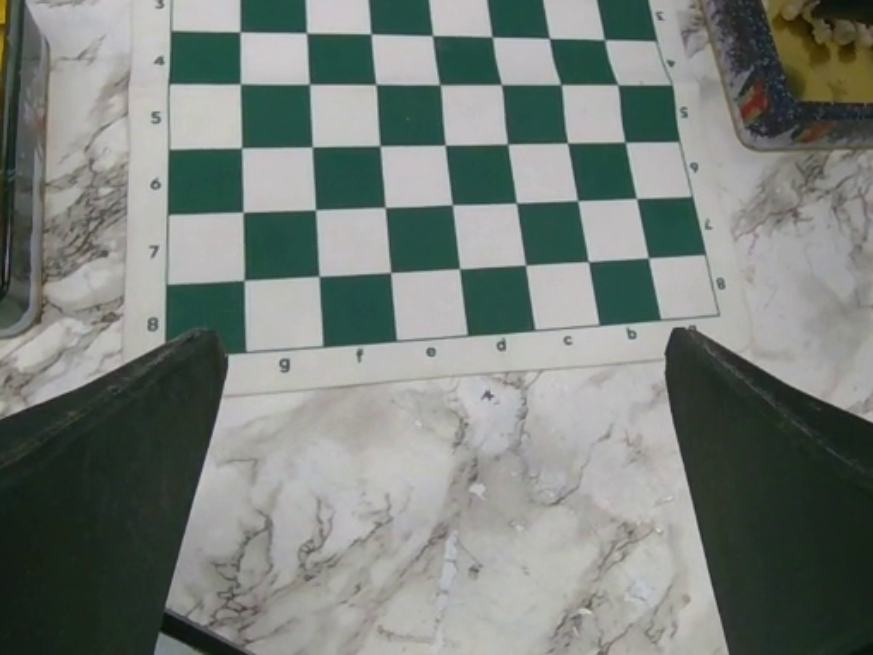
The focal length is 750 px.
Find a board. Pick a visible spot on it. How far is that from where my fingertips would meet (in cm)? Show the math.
Where the fingertips would meet: pixel (442, 346), depth ≈ 14.9 cm
Board: pixel (424, 204), depth ≈ 40.9 cm
Forward = object depth - fingertip depth = 40.9 - 14.9 = 26.0 cm
Right of the fingertips ≈ -2.3 cm
Down from the fingertips ≈ -4.5 cm
Distance = sqrt(forward^2 + right^2 + down^2) = sqrt(26.0^2 + (-2.3)^2 + (-4.5)^2) = 26.5 cm
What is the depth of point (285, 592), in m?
0.333
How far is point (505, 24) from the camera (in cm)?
46.1
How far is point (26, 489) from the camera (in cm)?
8.3
